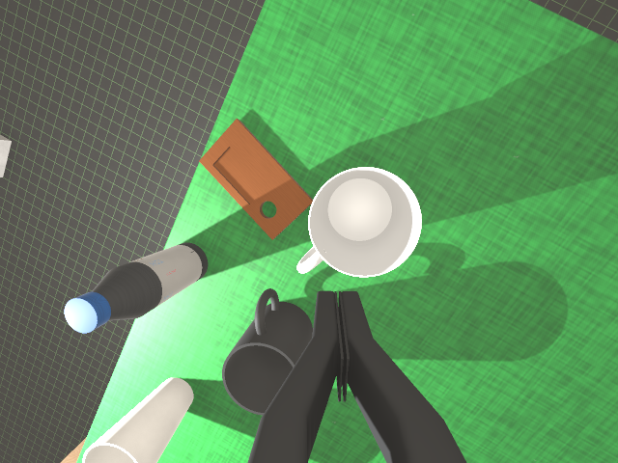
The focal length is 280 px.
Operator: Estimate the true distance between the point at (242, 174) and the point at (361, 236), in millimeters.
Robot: 159 millimetres
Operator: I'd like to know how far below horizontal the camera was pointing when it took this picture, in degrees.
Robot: 77 deg
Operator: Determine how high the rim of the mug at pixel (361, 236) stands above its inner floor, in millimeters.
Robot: 106 millimetres
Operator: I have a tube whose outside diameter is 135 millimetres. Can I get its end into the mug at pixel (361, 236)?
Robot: no
